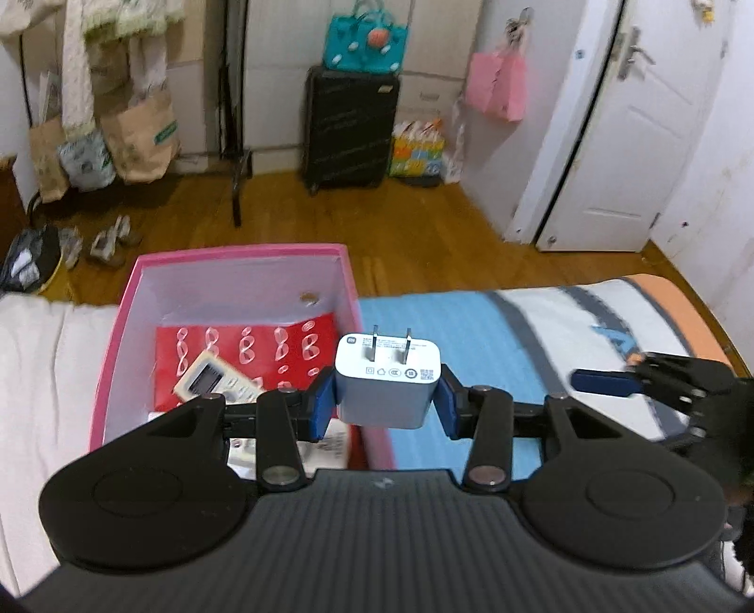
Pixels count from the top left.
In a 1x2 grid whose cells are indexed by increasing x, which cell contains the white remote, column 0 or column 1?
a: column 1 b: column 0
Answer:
b
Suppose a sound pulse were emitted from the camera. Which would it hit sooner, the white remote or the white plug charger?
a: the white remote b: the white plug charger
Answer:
b
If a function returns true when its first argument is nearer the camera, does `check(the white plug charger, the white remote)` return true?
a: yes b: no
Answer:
a
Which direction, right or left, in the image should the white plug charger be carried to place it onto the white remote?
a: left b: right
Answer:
a
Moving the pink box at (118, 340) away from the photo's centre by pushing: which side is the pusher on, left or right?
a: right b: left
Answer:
a
